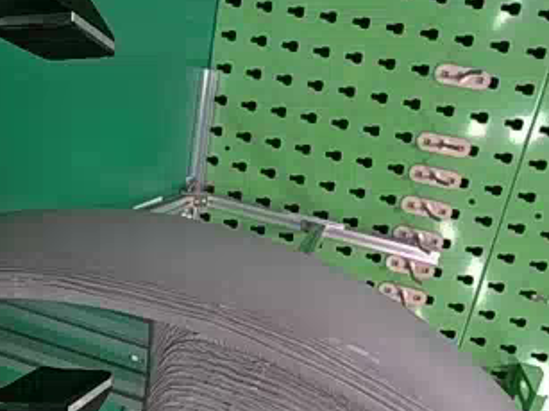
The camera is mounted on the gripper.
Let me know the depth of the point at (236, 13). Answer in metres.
0.603 metres.
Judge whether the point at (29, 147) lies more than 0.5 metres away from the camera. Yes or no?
No.
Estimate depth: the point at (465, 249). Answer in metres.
0.597 metres.
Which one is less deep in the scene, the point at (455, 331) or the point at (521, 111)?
The point at (521, 111).
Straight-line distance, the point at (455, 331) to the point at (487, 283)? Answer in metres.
0.099 metres.
